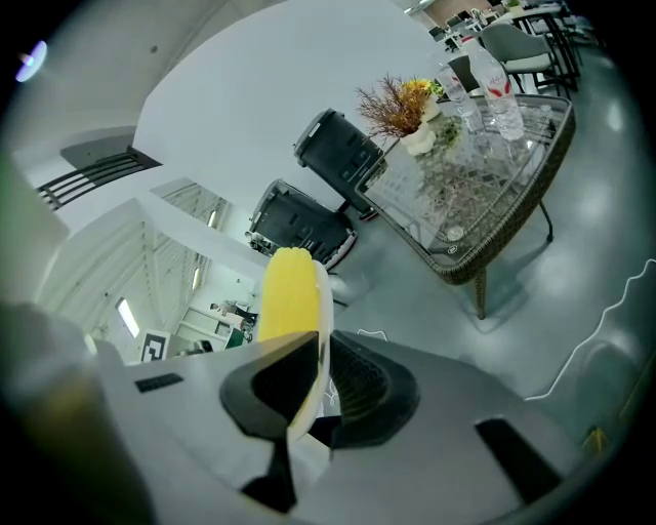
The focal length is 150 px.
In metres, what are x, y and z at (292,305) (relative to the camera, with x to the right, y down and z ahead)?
(-0.026, 0.034, 0.113)

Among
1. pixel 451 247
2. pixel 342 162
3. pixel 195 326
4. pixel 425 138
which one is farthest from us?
pixel 195 326

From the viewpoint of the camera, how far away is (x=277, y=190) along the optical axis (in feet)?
4.532

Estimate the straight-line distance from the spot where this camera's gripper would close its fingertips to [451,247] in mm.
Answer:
286

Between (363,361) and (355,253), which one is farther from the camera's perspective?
(355,253)

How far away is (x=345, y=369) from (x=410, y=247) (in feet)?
3.876

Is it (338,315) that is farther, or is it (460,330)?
(338,315)

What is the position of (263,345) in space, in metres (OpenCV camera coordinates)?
(-0.036, 0.048, 0.078)

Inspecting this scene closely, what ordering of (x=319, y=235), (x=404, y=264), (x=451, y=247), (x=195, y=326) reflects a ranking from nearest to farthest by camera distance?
1. (x=451, y=247)
2. (x=404, y=264)
3. (x=319, y=235)
4. (x=195, y=326)

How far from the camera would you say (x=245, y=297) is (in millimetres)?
6010

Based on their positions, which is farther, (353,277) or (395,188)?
(353,277)

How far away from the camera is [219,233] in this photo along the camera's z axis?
1.533 m

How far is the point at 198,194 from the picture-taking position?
107.69 inches

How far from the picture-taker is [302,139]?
1110 millimetres

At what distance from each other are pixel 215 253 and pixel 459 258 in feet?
6.292

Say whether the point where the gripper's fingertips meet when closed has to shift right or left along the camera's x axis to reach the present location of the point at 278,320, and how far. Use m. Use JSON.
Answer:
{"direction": "left", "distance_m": 0.032}

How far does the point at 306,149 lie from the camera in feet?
3.828

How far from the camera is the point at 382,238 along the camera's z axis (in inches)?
53.96

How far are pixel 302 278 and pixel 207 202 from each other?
461.0 centimetres

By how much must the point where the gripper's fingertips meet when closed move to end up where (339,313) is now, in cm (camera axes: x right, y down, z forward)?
(12.1, 43.6, 127.4)

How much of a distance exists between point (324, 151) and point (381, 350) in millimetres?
1490

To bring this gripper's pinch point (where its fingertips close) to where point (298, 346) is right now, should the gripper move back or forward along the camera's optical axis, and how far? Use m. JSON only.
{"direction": "back", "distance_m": 0.025}

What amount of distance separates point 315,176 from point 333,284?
140.9 cm

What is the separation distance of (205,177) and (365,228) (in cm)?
230.4

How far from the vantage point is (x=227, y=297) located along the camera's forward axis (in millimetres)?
5631

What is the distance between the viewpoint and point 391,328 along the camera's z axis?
0.921 metres

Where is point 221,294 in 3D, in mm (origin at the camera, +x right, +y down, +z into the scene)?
(-4315, 1421, 5567)
